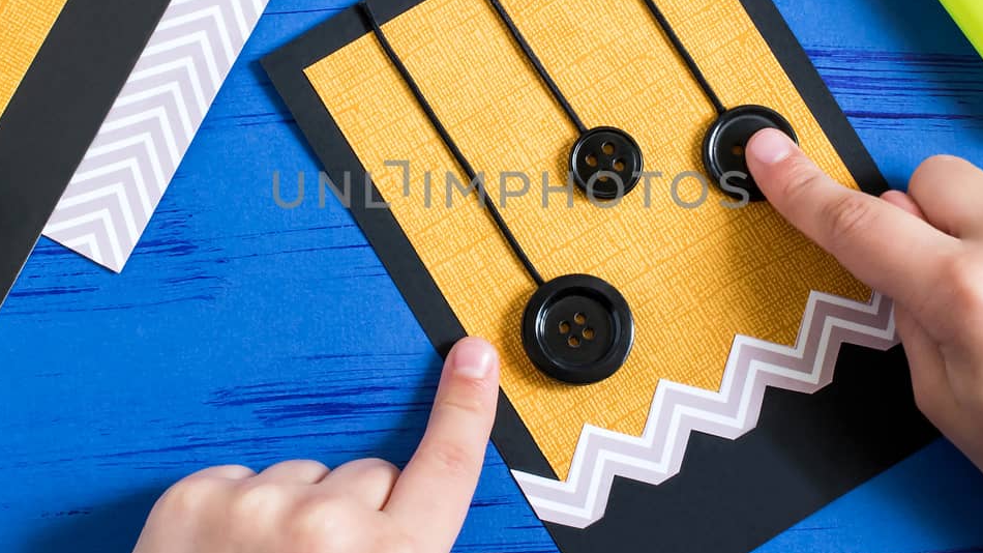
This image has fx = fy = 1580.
What's the depth of the orange textured paper at (531, 137) in this frame (cm)? Answer in JSON.
=> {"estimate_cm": 39.5}
Say the depth of the handmade card at (617, 221). Measure in cm. Answer in JSON.
=> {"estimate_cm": 39.5}
How much distance separates the camera from the chevron patterned paper at (710, 408) (cm)? Answer in JSON.
=> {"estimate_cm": 39.4}
From the camera, how far is the point at (200, 337) (cm)? Answer in JSON.
=> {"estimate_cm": 39.6}
